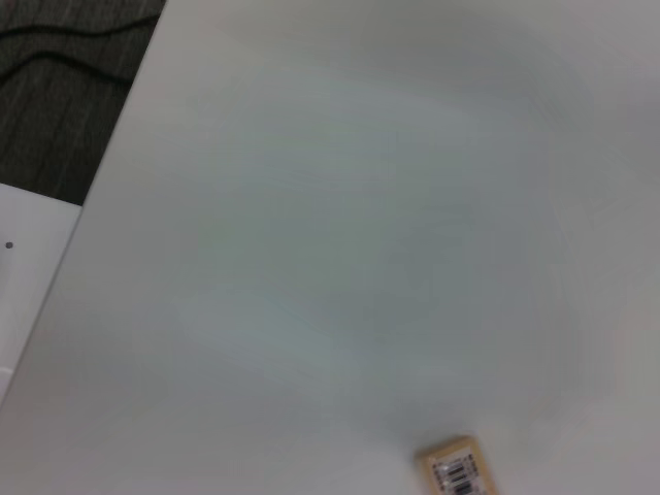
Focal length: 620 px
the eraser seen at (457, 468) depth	22.8cm
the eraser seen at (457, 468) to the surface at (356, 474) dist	3.7cm
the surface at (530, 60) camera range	29.5cm
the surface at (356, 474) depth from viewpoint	23.1cm
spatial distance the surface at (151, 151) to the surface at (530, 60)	17.8cm
